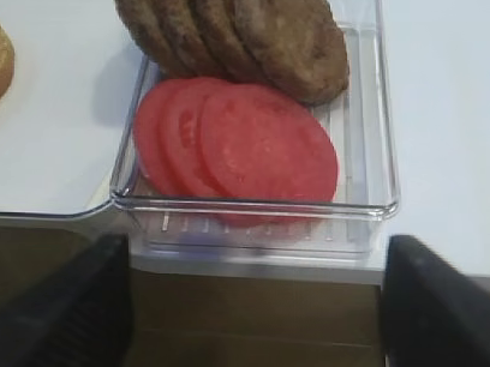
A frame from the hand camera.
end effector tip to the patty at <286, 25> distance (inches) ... 9.4
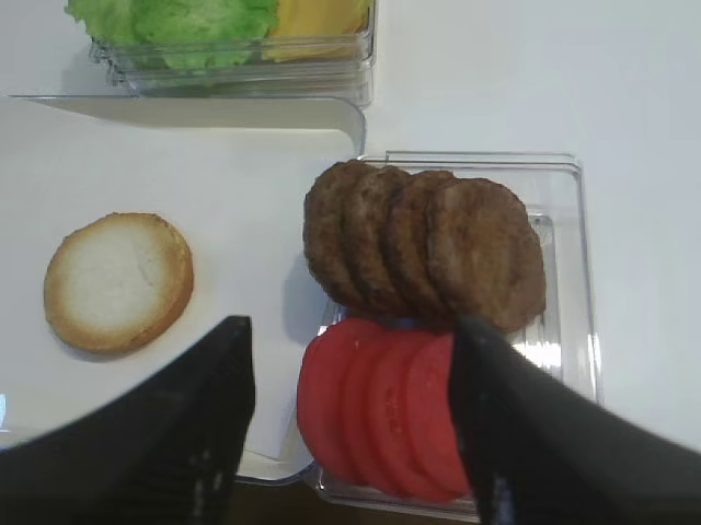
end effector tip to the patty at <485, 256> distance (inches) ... 7.4
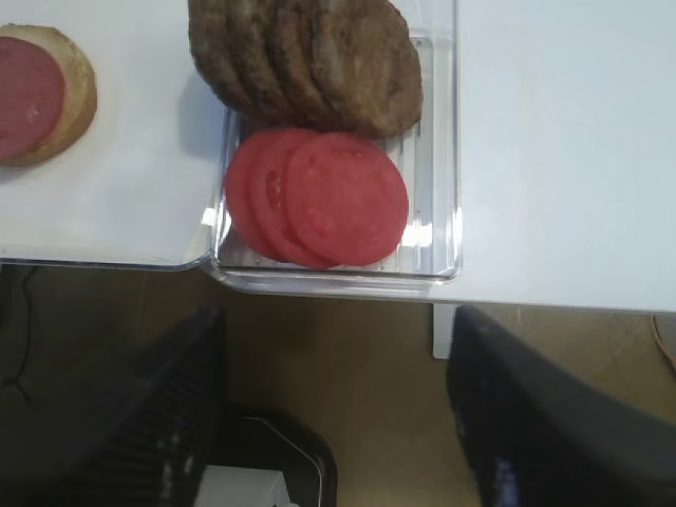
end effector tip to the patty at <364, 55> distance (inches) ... 8.9
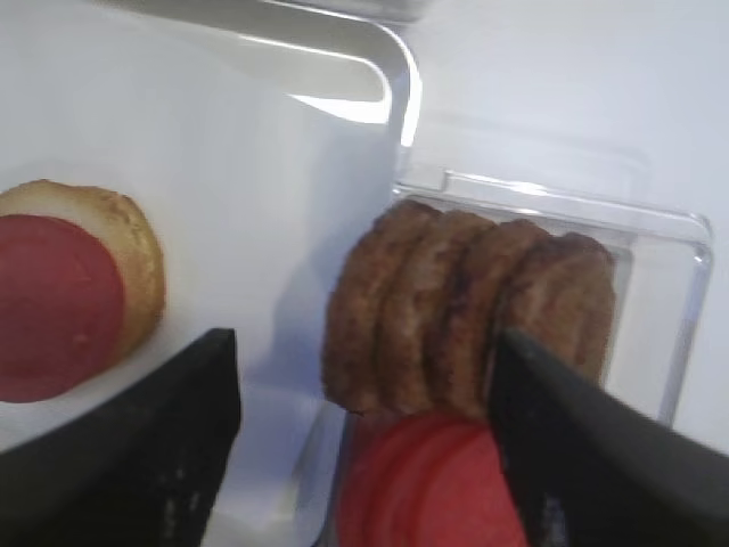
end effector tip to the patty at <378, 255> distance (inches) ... 3.1
